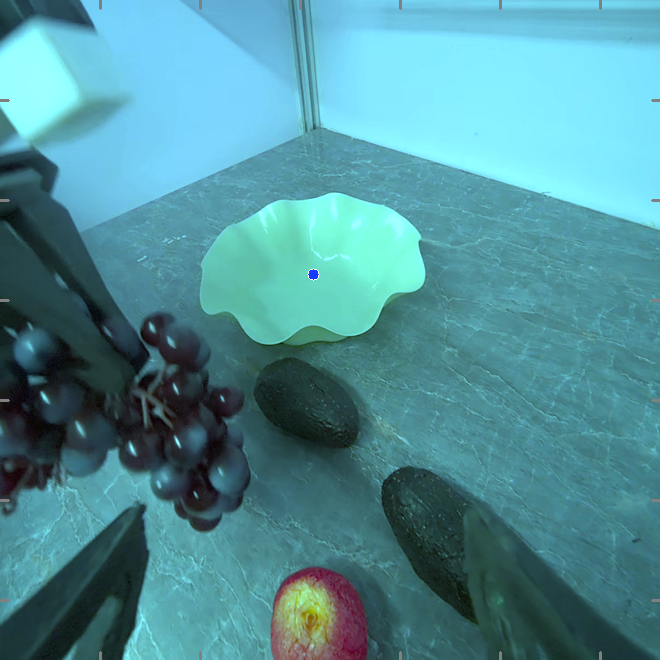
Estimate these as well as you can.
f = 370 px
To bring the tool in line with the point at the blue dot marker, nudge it right.
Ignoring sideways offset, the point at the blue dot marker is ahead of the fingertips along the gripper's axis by 35.8cm.
